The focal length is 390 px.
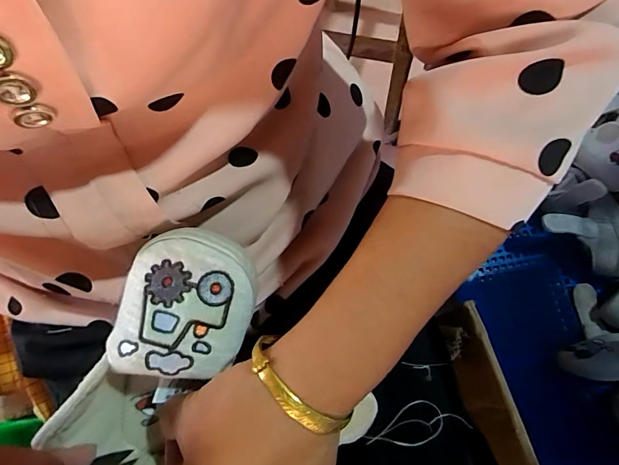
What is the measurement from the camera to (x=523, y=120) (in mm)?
148

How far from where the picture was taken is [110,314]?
287mm

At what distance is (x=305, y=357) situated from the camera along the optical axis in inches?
6.00

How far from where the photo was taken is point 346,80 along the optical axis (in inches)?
12.25

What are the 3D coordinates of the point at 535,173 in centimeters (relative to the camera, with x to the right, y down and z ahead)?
(9.1, -2.3, 14.9)

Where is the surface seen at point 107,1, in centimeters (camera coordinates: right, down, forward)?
(-6.4, -7.3, 13.0)

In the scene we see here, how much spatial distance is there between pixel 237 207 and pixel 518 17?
0.583 ft

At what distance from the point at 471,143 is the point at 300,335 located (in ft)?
0.339

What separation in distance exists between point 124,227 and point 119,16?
0.329ft

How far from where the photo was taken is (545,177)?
151mm

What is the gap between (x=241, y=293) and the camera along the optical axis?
204 millimetres

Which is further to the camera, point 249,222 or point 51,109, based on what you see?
point 249,222

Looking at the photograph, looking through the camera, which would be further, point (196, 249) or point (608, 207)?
point (608, 207)

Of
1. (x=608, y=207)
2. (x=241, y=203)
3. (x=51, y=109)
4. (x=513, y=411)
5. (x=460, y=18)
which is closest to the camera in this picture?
(x=51, y=109)

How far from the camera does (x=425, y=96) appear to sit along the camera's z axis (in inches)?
6.56

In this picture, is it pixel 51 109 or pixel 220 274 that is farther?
pixel 220 274

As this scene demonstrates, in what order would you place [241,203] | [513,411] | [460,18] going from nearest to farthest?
[460,18] → [241,203] → [513,411]

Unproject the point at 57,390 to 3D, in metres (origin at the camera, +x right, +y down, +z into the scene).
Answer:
(-0.185, 0.117, 0.300)

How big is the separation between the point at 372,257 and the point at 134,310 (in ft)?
0.403

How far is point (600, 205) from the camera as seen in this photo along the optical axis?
22.90 inches

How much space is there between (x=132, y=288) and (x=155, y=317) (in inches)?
0.84

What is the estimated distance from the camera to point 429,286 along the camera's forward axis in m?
0.154

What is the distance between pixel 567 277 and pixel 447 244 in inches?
23.96
